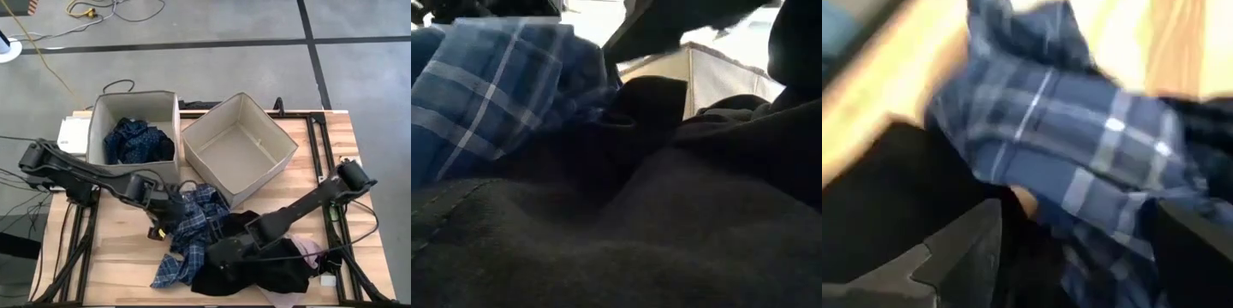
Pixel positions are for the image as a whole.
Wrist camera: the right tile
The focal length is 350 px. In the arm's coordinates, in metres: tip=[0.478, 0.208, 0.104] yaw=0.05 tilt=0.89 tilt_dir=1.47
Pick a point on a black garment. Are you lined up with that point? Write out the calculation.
Black garment: pixel (875, 207)
Where the gripper would land, going straight down: (1074, 213)
Offset right in the picture ≈ -0.084 m
Offset up in the picture ≈ 0.029 m
Picture right, in the arm's axes = (cos(yaw), sin(yaw)) = (cos(0.05), sin(0.05)) = (0.999, 0.050)
Picture up, in the arm's axes = (-sin(yaw), cos(yaw)) = (-0.050, 0.999)
Move = offset right × picture right + offset up × picture up = -0.084 × (0.999, 0.050) + 0.029 × (-0.050, 0.999) = (-0.085, 0.025) m
New position = tip + move = (0.478, 0.208) + (-0.085, 0.025) = (0.393, 0.233) m
Distance to move = √((-0.085)² + 0.025²) = 0.089 m
Lined up (within 0.02 m)? 0.089 ≥ 0.02, so no
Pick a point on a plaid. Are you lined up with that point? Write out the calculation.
Plaid: pixel (1091, 153)
Where the gripper would land, going straight down: (1074, 213)
Offset right in the picture ≈ 0.003 m
Offset up in the picture ≈ 0.015 m
Picture right, in the arm's axes = (cos(yaw), sin(yaw)) = (cos(0.05), sin(0.05)) = (0.999, 0.050)
Picture up, in the arm's axes = (-sin(yaw), cos(yaw)) = (-0.050, 0.999)
Move = offset right × picture right + offset up × picture up = 0.003 × (0.999, 0.050) + 0.015 × (-0.050, 0.999) = (0.002, 0.015) m
New position = tip + move = (0.478, 0.208) + (0.002, 0.015) = (0.480, 0.223) m
Distance to move = √(0.002² + 0.015²) = 0.015 m
Lined up (within 0.02 m)? 0.015 < 0.02, so yes
